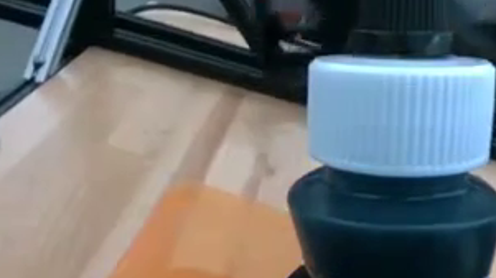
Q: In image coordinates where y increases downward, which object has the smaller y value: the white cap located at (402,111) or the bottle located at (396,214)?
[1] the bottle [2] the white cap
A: 2
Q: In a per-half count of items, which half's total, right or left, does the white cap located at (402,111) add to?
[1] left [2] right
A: 2
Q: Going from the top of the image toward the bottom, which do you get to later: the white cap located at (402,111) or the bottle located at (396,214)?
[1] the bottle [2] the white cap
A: 1
